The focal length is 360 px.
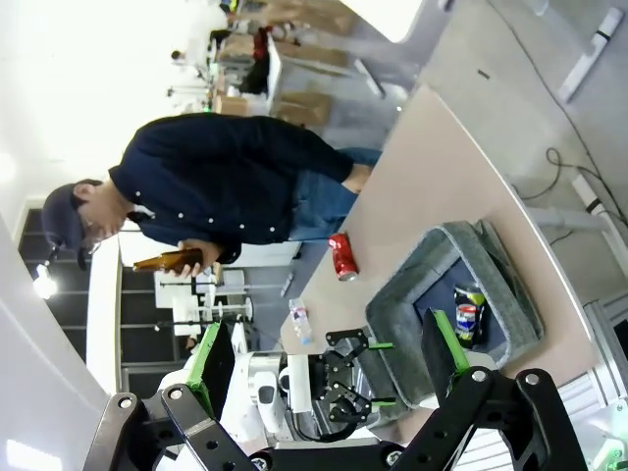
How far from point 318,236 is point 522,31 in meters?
1.181

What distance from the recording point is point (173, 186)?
93.6 cm

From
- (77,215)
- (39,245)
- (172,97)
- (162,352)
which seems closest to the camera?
(77,215)

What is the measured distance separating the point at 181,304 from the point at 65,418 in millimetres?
2492

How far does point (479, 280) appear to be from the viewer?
1.423 ft

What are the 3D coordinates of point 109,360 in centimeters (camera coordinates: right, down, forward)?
(-325.8, 188.6, 484.8)

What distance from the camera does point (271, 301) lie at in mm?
4586

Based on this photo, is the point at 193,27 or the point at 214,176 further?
the point at 193,27

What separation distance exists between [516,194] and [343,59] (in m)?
2.227

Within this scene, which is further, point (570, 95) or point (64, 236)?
point (570, 95)

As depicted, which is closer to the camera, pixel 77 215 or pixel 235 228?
pixel 77 215

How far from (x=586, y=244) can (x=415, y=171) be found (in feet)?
2.504

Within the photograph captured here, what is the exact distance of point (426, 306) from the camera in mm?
663

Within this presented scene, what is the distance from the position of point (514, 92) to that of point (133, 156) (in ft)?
4.573

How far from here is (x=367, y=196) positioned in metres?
0.871

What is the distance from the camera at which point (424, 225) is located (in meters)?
0.680

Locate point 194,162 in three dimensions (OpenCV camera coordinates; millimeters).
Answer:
(-333, -222, 947)

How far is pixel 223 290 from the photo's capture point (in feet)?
16.180

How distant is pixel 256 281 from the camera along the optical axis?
484.0 cm

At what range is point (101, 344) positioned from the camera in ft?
16.015

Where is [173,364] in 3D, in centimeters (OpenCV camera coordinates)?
(-243.8, 211.7, 563.3)

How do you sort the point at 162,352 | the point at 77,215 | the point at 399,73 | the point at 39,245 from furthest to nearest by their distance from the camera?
the point at 162,352, the point at 39,245, the point at 399,73, the point at 77,215

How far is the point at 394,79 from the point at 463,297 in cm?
171.9
